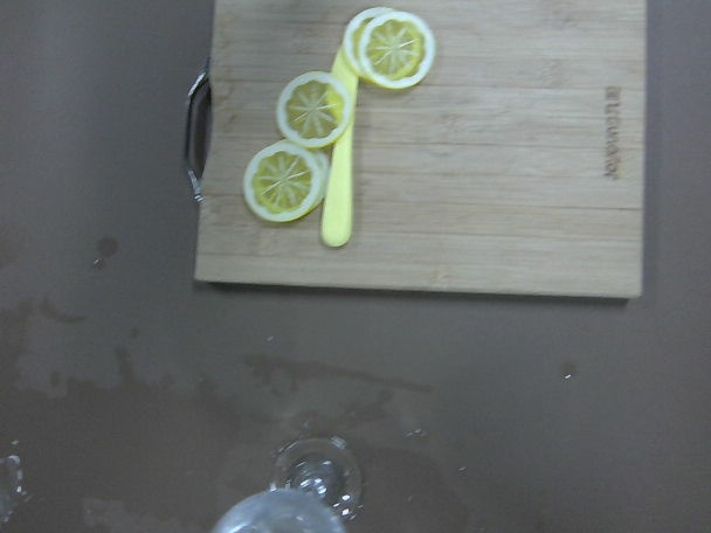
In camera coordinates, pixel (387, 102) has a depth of 41.0 centimeters.
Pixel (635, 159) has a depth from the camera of 39.4 centimeters.
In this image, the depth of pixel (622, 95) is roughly 39.9 centimeters.
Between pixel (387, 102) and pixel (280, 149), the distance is 8.9 centimeters.
